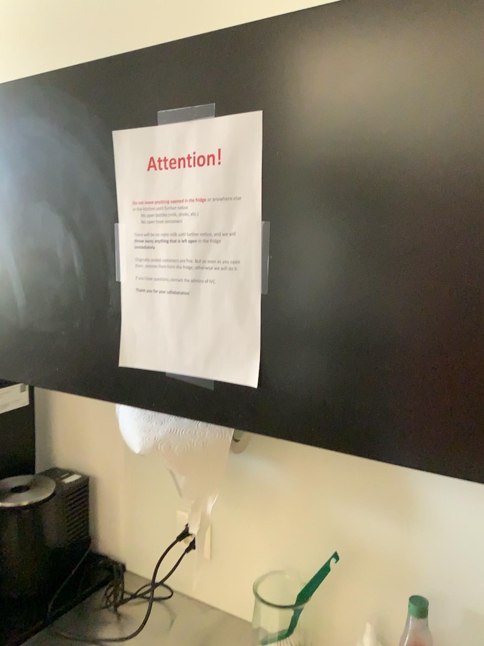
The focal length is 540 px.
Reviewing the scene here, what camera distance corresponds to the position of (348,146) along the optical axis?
51cm

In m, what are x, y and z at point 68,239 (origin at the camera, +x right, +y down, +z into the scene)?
(-0.24, -0.10, 0.74)

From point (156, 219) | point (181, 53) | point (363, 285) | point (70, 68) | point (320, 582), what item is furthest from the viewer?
point (320, 582)

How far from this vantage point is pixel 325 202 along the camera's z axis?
0.53 meters

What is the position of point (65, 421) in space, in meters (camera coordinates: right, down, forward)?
(-0.43, 0.26, 1.34)

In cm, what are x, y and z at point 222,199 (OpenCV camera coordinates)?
(-2, -13, 60)

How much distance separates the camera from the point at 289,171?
551 millimetres

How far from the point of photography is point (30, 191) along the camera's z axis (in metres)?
0.78

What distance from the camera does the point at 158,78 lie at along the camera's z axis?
0.63 metres

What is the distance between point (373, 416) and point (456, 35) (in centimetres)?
35

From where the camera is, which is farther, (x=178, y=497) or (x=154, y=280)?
(x=178, y=497)

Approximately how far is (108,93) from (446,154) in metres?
0.42

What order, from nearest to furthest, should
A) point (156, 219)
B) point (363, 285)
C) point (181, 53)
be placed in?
point (363, 285)
point (181, 53)
point (156, 219)

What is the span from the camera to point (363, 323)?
0.53 metres

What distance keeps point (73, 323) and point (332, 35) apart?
1.61ft

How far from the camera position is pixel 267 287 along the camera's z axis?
1.91 feet

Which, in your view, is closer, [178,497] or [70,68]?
[70,68]

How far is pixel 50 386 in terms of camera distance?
806mm

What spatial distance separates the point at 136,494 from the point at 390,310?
3.03 feet

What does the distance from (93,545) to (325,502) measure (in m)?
0.64

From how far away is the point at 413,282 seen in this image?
1.63ft

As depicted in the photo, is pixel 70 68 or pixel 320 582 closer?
pixel 70 68

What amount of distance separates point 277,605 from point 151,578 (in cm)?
30
